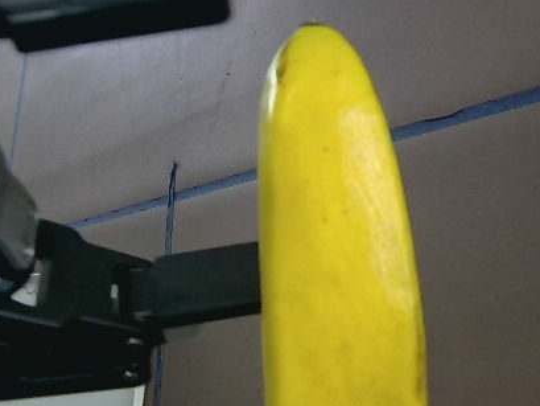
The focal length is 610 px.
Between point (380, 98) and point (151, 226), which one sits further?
point (151, 226)

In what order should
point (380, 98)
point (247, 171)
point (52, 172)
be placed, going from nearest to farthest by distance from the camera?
point (380, 98) → point (247, 171) → point (52, 172)

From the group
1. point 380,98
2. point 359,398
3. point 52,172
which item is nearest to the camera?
point 359,398

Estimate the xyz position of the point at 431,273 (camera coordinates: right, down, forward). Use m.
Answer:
(0.105, 0.046, 0.393)

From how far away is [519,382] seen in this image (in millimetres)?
338

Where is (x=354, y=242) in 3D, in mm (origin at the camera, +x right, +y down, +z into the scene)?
(17, 8, 124)

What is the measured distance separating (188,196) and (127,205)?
0.10m

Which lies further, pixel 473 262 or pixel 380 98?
pixel 380 98

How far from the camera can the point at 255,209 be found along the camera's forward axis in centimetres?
52.4

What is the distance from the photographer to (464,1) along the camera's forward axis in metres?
0.42

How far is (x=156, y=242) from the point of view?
61.5cm

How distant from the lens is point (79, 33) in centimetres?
17.0

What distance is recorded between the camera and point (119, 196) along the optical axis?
2.248 ft

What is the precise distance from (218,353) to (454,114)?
274 mm

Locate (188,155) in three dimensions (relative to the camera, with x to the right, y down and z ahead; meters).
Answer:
(-0.081, -0.047, 0.608)

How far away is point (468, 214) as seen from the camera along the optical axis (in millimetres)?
384

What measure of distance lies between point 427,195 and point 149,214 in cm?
32.3

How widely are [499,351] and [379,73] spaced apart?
0.22m

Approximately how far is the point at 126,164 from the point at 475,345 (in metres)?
0.45

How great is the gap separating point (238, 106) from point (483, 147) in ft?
0.83

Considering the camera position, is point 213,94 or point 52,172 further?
point 52,172

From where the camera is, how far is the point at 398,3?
0.46 metres

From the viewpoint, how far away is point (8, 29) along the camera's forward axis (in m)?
0.17
